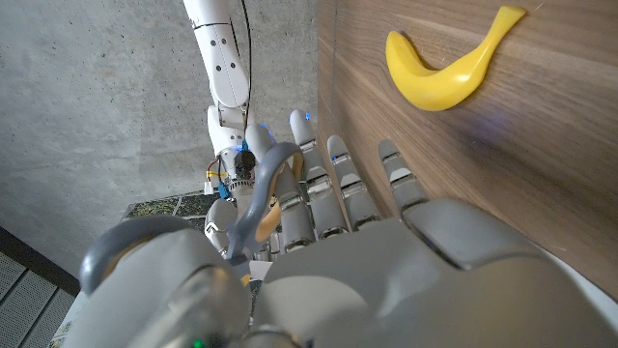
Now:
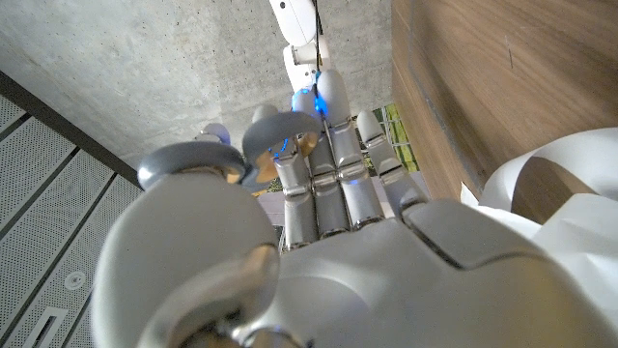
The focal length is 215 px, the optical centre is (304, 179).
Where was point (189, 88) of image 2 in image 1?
[102, 121]
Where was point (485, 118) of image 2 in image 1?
[381, 188]
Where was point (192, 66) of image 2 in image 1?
[112, 99]
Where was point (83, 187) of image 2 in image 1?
out of view
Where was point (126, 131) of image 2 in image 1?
out of view
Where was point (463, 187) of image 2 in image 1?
hidden
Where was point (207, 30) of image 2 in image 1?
[139, 69]
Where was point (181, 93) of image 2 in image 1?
[88, 124]
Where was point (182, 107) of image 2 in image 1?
[87, 140]
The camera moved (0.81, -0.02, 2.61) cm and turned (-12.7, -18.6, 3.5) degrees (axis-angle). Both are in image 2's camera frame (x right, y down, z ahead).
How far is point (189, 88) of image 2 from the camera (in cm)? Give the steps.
Same point in image 1: (102, 121)
Lens distortion: small, but non-square pixels can throw off triangulation
Estimated depth ≈ 94.0 cm
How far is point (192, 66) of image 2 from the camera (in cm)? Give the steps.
Same point in image 1: (112, 99)
Lens distortion: small, but non-square pixels can throw off triangulation
Estimated depth ≈ 86.9 cm
